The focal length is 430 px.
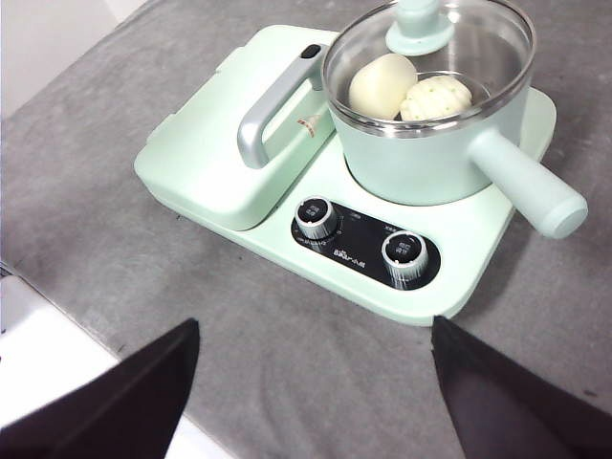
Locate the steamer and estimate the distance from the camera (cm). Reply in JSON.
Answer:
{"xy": [411, 158], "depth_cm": 31.2}

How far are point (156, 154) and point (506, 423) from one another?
42.5 cm

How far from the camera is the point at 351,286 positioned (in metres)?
0.336

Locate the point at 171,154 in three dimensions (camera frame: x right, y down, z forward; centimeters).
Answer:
(-14.3, -7.4, 43.5)

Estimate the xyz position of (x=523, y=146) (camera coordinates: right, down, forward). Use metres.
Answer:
(0.178, -0.069, 0.367)

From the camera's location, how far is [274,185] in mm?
392

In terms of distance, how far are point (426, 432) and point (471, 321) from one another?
0.093 meters

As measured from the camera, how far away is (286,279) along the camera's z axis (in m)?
0.420

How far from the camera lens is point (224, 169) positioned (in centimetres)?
40.0

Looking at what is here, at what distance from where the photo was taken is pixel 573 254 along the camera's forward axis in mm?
359

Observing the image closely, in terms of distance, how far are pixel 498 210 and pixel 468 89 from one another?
0.320 ft

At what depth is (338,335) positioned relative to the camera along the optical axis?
0.374m

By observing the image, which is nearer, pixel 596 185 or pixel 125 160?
pixel 596 185

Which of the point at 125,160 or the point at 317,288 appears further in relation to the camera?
the point at 125,160

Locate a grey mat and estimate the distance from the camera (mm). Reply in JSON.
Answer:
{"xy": [115, 173], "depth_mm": 589}

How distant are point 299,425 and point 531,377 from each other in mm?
289

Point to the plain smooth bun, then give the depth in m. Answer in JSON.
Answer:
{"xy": [382, 85], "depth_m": 0.357}

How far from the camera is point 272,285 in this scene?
1.382ft

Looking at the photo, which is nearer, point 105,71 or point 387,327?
point 387,327

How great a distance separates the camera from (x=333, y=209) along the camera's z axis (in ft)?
1.181
